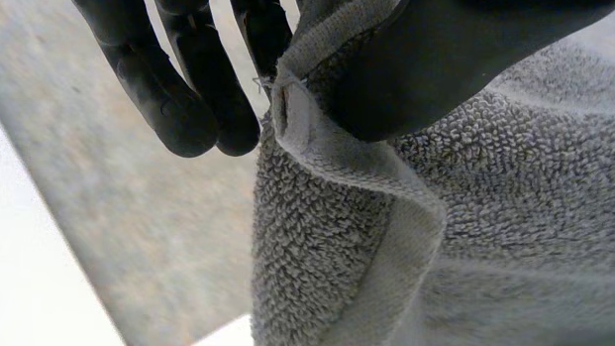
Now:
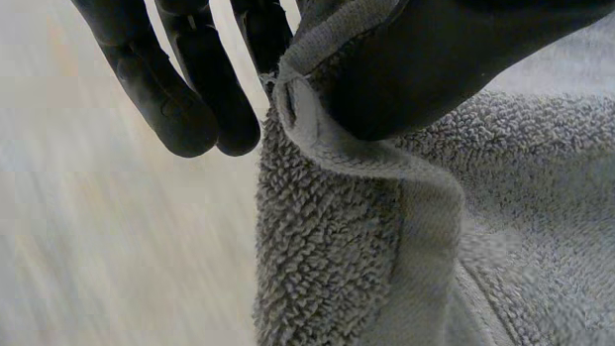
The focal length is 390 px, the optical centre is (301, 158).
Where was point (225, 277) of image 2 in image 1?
[219, 170]
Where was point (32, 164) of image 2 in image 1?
[71, 74]
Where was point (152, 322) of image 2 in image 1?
[163, 200]
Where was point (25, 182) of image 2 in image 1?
[66, 89]
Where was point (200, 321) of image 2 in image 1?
[200, 202]
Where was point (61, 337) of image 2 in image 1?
[97, 205]
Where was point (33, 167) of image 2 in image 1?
[72, 77]
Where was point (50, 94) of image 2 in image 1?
[82, 19]
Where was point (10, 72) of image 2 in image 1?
[51, 0]
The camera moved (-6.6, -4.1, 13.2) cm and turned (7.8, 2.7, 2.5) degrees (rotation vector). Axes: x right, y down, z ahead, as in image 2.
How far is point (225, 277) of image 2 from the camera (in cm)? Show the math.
Same point in image 1: (219, 170)
Lens distortion: small
Corrected for the turn = (219, 170) rotated by (-7.8, -2.7, -2.5) degrees = (200, 228)
Shift in y = 228 - 277 = -49 px
Pixels from centre = 228 - 158 = 70 px
Depth = (focal length * move down - pixels from centre * move ahead) / shift = (390 * (-4.1) - 70 * 13.2) / (-49) = (-1599 - 924) / (-49) = -2523 / (-49) = 51.5 cm
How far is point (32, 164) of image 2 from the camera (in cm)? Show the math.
Same point in image 1: (71, 74)
Lens distortion: small
Corrected for the turn = (71, 74) rotated by (-7.8, -2.7, -2.5) degrees = (48, 137)
Shift in y = 137 - 164 = -27 px
Pixels from centre = 137 - 158 = -21 px
Depth = (focal length * move down - pixels from centre * move ahead) / shift = (390 * (-4.1) - (-21) * 13.2) / (-27) = (-1599 - (-277.2)) / (-27) = -1321.8 / (-27) = 49.0 cm
